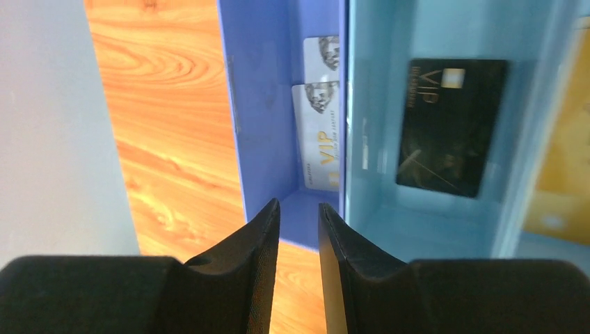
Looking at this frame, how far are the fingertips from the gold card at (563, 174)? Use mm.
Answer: ~152 mm
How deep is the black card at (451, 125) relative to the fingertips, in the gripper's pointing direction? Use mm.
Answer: ~62 mm
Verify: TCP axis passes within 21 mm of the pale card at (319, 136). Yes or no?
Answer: no
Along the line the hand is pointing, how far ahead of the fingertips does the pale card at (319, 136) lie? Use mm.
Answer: ~92 mm
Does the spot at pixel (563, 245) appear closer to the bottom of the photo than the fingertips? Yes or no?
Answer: yes
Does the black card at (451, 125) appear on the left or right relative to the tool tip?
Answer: right
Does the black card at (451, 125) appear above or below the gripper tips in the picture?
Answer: above
